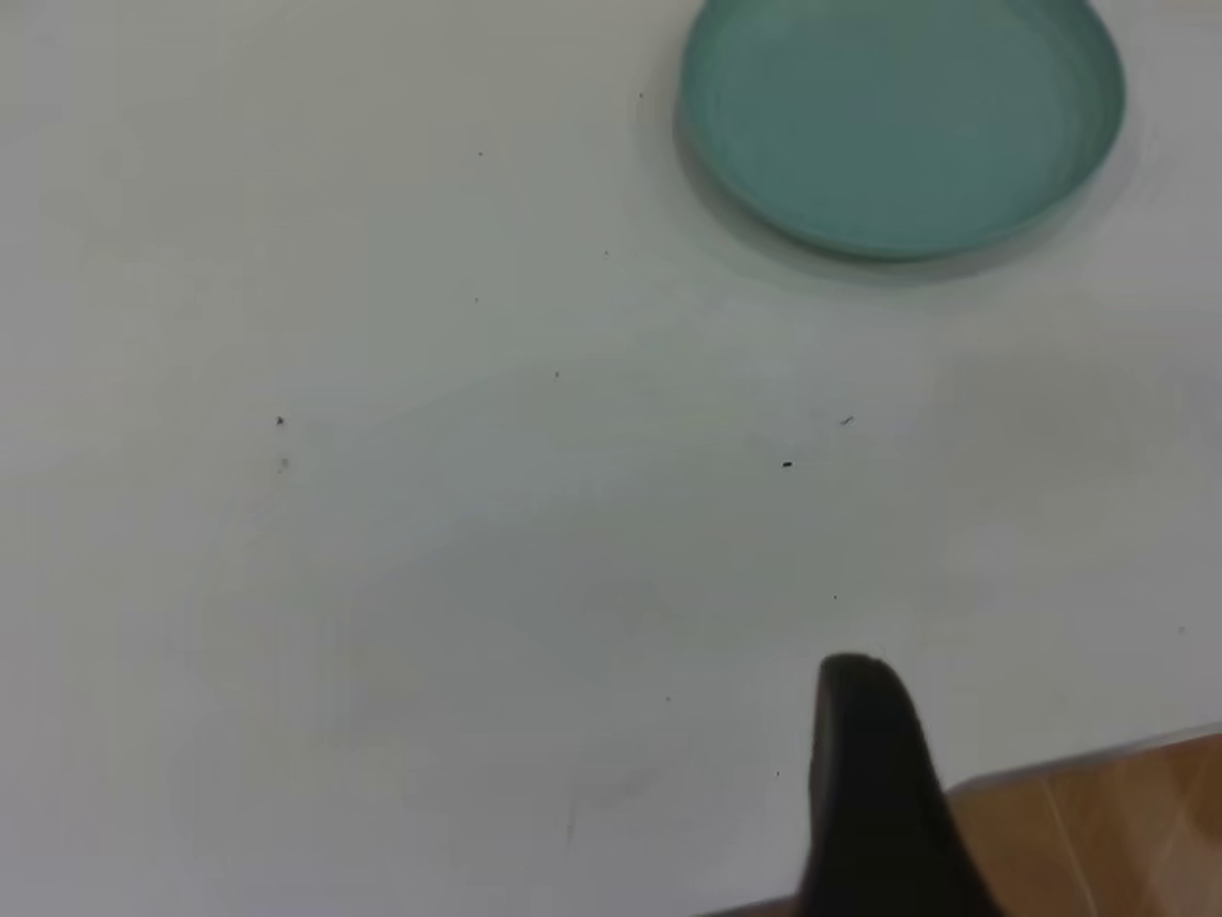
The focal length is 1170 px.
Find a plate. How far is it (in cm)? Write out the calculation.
Position in the image: (884, 128)
Opposite edges: (686, 129), (1117, 129)
Span in pixels = 1117 - 686 = 431 px
True span ≈ 18.5 cm
Depth = focal length × true span / span in pixels = 1170 × 18.5 / 431 = 50.2 cm
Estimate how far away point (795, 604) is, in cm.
44.1
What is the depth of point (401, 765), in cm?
42.4
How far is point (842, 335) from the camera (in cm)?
49.2
